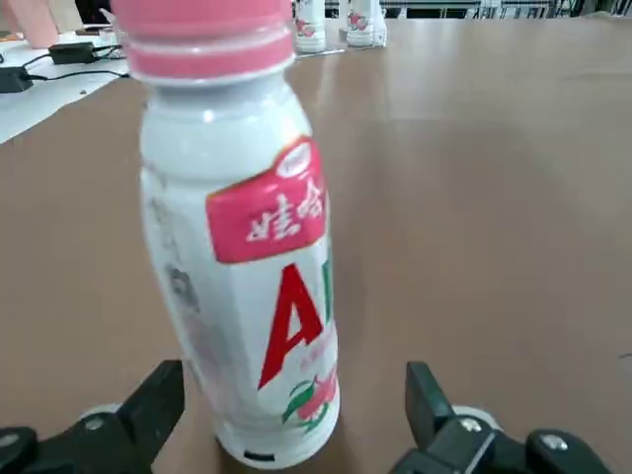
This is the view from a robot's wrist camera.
Prompt: Quick one: is the pink cap leftward of the tool tip?
Response: Yes.

Prompt: depth of the pink cap
Response: 76 mm.

Prompt: Find the gripper-frame vertical offset from the pointing axis to the pink cap.
Response: Up 101 mm.

